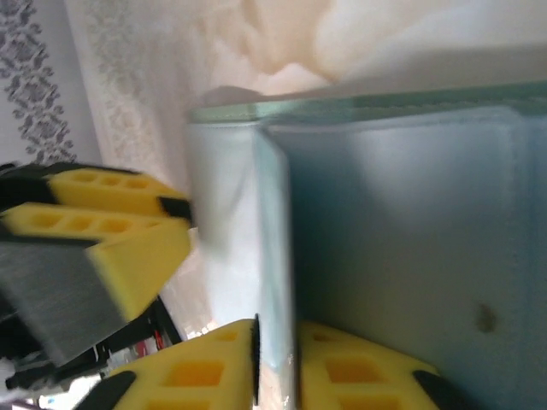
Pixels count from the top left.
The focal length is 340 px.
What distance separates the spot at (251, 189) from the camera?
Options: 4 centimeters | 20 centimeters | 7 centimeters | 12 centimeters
12 centimeters
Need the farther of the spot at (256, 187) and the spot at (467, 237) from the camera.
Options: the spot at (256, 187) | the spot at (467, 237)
the spot at (256, 187)
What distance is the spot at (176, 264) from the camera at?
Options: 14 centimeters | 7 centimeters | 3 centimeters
14 centimeters
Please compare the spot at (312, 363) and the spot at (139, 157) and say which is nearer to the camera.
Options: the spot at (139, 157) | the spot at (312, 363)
the spot at (312, 363)
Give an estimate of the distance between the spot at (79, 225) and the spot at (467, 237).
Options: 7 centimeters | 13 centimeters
13 centimeters
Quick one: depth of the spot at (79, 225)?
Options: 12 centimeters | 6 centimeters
12 centimeters
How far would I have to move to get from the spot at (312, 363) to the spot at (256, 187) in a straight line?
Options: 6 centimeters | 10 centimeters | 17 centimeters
6 centimeters
